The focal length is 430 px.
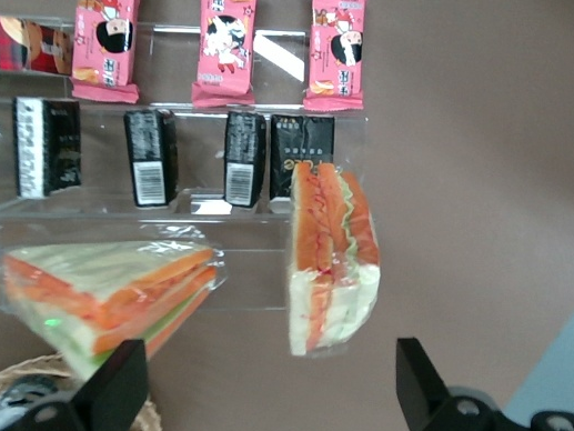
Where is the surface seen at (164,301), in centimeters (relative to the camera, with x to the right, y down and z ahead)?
(-7.6, 5.3, 27.2)

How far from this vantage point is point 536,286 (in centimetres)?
52.1

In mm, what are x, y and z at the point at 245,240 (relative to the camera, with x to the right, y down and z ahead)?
(-45, 27, 481)

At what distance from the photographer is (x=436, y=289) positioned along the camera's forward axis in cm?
51.4

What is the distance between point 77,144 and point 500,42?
445 millimetres

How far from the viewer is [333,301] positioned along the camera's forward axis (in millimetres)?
247

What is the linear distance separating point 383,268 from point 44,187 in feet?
1.17

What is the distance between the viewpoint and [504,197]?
19.50 inches

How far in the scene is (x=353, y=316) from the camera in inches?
10.55

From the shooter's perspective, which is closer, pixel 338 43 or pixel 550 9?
pixel 338 43

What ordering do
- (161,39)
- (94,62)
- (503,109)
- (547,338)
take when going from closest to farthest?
(94,62) → (161,39) → (503,109) → (547,338)

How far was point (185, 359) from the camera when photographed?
511 mm

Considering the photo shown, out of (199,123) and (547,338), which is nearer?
(199,123)

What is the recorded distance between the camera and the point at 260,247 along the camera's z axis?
1.585ft

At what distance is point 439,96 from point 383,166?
3.92 inches

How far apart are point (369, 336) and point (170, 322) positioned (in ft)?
1.01

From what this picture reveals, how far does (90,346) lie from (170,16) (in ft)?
1.11

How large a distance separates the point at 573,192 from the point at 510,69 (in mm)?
170

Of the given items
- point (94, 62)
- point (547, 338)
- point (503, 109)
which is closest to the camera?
point (94, 62)

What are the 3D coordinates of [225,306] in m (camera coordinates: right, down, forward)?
(-0.070, 0.104, 0.500)

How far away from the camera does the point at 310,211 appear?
0.891 ft

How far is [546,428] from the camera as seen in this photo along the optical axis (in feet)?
0.29

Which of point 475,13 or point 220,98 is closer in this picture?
point 220,98
